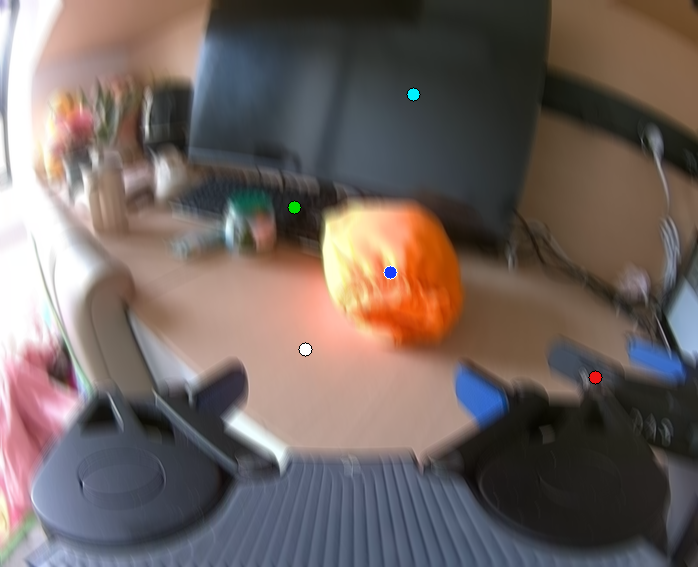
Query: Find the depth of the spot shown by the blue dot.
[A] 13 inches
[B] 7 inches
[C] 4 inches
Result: A
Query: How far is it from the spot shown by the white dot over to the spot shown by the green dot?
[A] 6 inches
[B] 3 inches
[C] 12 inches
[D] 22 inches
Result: C
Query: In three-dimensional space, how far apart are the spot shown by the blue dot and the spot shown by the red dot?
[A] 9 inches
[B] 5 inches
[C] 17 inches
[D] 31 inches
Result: A
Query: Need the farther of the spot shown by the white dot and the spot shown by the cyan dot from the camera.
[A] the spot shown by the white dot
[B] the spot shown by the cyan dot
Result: B
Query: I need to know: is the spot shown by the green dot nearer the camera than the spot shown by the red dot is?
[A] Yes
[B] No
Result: B
